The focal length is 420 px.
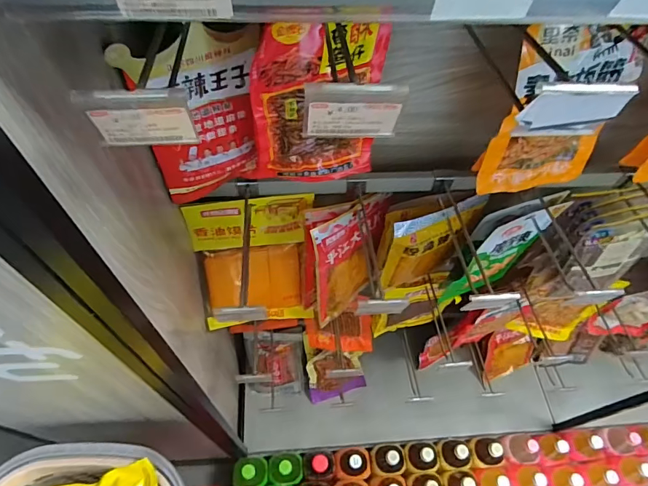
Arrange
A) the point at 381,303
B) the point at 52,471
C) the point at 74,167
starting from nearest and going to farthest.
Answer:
the point at 74,167 → the point at 381,303 → the point at 52,471

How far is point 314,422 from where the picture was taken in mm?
1217

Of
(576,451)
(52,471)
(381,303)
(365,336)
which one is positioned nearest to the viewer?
(381,303)

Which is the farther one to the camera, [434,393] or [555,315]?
[434,393]

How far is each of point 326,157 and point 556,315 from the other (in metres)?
0.846

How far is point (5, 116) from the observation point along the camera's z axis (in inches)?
9.37

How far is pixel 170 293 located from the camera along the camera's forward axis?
568 mm

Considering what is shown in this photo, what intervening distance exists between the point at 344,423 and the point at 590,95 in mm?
1139

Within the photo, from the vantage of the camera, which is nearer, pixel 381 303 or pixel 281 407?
pixel 381 303

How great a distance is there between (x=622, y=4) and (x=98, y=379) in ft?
1.853

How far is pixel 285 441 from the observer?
1.205m

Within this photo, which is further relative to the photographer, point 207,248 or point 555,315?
point 555,315

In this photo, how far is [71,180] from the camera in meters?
0.313

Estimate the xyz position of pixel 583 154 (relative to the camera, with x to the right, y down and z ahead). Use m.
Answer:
(0.359, -0.122, 0.580)

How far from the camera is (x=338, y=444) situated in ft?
3.928

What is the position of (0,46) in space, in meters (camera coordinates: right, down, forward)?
(-0.188, -0.114, 0.244)

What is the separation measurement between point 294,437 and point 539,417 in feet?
2.470

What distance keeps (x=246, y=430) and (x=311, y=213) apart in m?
0.831

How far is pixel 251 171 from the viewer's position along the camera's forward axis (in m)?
0.590

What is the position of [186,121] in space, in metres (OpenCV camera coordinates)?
(-0.083, -0.073, 0.253)

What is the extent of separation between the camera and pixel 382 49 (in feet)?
1.513

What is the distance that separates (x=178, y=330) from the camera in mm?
608

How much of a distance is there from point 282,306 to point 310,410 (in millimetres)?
553
